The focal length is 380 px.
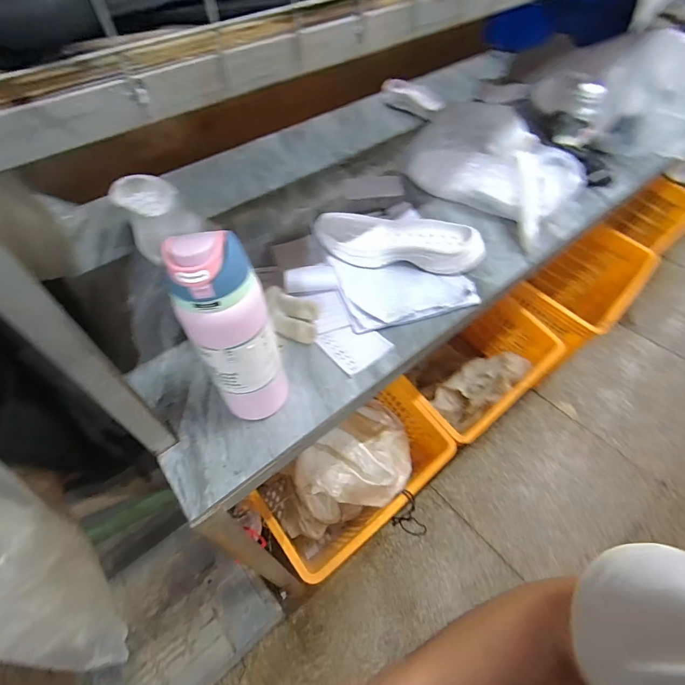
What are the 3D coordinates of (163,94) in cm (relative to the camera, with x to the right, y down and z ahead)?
(-12.5, -17.2, 26.5)

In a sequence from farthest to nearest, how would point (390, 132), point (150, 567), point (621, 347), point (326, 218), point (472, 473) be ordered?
point (621, 347)
point (472, 473)
point (390, 132)
point (150, 567)
point (326, 218)

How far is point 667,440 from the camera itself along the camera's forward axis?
1479mm

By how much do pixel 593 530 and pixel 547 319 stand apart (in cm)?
73.2

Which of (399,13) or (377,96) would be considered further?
(377,96)

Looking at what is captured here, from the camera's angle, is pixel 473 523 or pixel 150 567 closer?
pixel 150 567

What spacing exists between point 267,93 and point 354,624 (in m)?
1.85

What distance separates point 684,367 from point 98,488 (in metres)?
2.13

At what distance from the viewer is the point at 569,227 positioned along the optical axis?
0.76 meters

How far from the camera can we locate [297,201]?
85.0cm

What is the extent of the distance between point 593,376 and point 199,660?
166.9 centimetres

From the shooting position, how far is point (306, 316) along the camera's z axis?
1.963 feet

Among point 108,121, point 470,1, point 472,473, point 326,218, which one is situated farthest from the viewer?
point 472,473

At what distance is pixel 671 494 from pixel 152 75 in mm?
1837

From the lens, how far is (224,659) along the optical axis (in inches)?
31.58

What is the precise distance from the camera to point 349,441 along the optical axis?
2.953ft

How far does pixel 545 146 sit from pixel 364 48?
0.64 meters

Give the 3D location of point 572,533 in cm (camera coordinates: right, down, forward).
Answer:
(76.4, 63.5, 126.8)

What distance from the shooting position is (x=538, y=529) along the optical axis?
1282mm

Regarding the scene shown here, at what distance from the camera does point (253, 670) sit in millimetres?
1102

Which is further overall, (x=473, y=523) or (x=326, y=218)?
(x=473, y=523)

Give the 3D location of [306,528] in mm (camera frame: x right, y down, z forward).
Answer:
(-99, 506, 1036)

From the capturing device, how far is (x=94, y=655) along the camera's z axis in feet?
1.57
